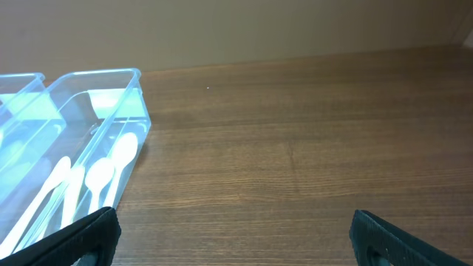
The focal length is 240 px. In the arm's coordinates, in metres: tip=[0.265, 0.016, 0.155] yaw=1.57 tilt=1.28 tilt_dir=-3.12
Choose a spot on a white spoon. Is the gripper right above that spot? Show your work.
White spoon: pixel (126, 148)
Where the gripper would land: below the picture
Error right in the picture ≈ -0.174 m
Error up in the picture ≈ 0.204 m
Picture right, in the arm's axes = (cos(yaw), sin(yaw)) = (cos(1.57), sin(1.57)) = (0.001, 1.000)
Picture up, in the arm's axes = (-sin(yaw), cos(yaw)) = (-1.000, 0.001)
Move = error right * picture right + error up * picture up = -0.174 * (0.001, 1.000) + 0.204 * (-1.000, 0.001) = (-0.204, -0.174) m
Target = tip + move = (0.265, 0.016) + (-0.204, -0.174) = (0.061, -0.158) m
Distance to move = sqrt((-0.204)^2 + (-0.174)^2) = 0.268 m
Lined up (within 0.02 m)? 0.268 >= 0.02, so no
